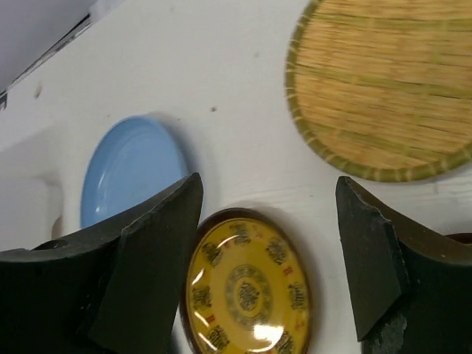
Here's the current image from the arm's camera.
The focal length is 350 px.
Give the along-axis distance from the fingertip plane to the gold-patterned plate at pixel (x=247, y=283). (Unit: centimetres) 1.8cm
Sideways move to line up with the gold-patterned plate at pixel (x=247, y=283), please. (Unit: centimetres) 2.5cm left
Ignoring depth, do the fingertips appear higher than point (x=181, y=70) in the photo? no
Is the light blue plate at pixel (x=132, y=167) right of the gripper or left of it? left
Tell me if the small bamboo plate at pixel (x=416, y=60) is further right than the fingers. yes
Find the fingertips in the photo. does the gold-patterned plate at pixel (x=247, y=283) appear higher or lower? lower
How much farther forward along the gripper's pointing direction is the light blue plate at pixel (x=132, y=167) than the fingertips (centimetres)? 16.6cm
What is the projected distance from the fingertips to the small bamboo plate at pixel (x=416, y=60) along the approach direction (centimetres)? 11.8cm
